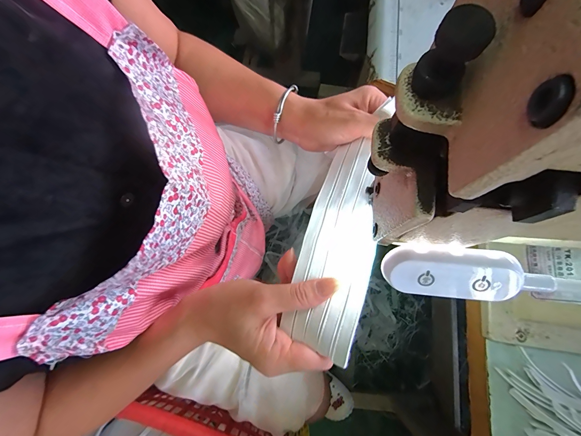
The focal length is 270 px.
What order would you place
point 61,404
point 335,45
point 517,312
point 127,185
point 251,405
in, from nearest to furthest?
point 127,185
point 61,404
point 517,312
point 251,405
point 335,45

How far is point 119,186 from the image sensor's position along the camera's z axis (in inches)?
7.47

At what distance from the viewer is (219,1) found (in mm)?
1183

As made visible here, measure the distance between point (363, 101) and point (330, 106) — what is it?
34mm

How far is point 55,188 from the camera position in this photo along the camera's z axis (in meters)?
0.160

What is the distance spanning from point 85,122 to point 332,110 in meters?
0.209

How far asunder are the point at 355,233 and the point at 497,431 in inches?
12.43

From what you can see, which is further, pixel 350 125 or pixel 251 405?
pixel 251 405

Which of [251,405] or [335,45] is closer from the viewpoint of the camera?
[251,405]

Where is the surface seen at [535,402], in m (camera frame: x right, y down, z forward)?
(0.280, 0.211, 0.312)

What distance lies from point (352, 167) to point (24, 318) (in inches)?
10.45

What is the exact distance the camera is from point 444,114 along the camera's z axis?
8.5cm

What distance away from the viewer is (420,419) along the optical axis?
919 millimetres

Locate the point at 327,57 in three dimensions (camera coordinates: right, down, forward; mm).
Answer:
(174, -750, 1281)

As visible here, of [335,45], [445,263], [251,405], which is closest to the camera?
[445,263]

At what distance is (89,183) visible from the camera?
0.573 ft

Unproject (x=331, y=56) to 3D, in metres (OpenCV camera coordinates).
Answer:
(0.189, -0.752, 1.272)

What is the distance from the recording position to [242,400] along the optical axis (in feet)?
1.482

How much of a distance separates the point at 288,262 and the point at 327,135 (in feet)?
0.448

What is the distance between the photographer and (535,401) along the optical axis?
1.019 ft

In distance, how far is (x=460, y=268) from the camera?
163 mm

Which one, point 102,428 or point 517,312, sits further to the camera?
point 102,428

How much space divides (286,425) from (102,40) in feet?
1.871
